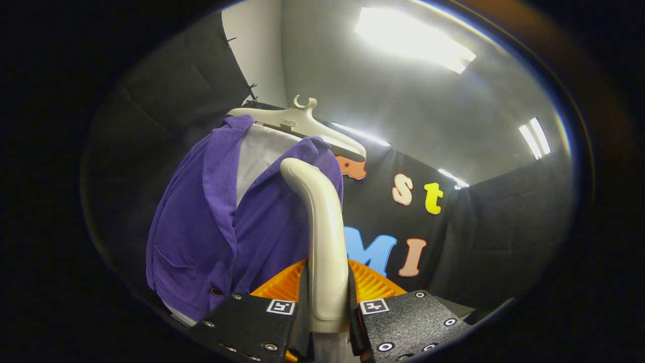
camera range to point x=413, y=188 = 102.3 centimetres
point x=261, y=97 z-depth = 180.5 centimetres
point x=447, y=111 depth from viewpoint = 161.1 centimetres
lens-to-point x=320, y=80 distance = 206.0 centimetres
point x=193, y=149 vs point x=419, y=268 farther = Point x=419, y=268
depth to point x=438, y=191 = 106.3 centimetres
